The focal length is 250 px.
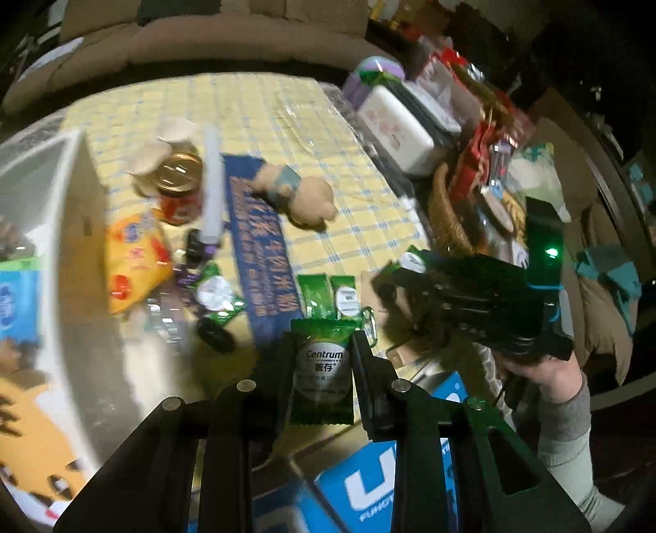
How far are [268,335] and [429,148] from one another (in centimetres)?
34.9

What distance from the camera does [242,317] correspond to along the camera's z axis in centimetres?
21.5

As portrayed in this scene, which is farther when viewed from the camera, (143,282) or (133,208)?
(133,208)

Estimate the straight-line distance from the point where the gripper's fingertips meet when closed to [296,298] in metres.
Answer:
0.114

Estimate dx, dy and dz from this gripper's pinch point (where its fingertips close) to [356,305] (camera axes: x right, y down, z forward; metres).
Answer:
(0.036, 0.000, 0.132)

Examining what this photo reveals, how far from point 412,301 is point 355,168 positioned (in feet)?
0.704

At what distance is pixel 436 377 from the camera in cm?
23.0

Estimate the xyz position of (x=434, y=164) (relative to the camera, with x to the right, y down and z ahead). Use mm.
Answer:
(192, -185, 374)

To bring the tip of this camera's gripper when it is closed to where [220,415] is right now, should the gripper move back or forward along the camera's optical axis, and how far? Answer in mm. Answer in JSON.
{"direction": "back", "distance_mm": 68}

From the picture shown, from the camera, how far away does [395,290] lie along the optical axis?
0.954 ft

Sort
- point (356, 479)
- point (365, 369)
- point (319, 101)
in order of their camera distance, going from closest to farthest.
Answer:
point (365, 369) < point (356, 479) < point (319, 101)

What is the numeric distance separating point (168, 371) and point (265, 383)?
11.5cm

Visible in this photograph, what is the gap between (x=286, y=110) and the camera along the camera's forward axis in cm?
36.8

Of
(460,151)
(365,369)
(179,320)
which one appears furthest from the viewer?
(460,151)

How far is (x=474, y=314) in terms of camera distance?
0.166 m

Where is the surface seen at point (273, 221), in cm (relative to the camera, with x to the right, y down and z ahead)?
(-5.2, -5.4, 26.1)

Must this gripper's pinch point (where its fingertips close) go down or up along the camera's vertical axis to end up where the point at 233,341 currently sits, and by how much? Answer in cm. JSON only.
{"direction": "down", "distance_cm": 2.4}

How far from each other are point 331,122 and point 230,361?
0.412 meters

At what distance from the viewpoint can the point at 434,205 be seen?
1.072 ft

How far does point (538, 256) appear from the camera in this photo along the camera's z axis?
121 mm

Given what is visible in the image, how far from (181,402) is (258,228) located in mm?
201

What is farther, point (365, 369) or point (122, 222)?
point (122, 222)

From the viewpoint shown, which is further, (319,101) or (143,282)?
(319,101)

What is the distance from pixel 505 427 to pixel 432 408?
1.05 inches

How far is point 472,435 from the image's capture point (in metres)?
0.052

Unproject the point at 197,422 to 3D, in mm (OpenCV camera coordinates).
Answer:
(-40, 48, 63)

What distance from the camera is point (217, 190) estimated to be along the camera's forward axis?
0.792 ft
